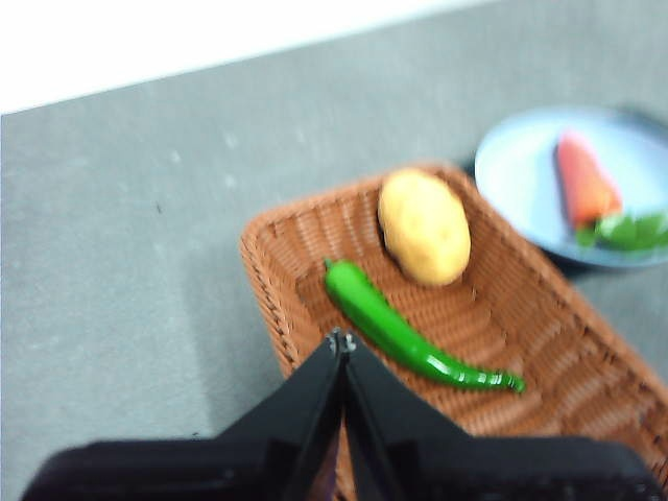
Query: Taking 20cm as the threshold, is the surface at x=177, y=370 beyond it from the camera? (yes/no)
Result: Yes
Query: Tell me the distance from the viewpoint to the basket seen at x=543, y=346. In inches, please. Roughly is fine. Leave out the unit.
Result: 13
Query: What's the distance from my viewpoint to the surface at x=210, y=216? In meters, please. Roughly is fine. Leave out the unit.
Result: 0.48
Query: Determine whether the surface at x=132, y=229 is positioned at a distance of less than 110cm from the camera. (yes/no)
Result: Yes
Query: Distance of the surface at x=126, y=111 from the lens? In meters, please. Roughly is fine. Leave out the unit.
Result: 0.62
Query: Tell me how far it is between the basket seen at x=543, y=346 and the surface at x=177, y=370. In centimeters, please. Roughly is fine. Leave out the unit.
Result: 27
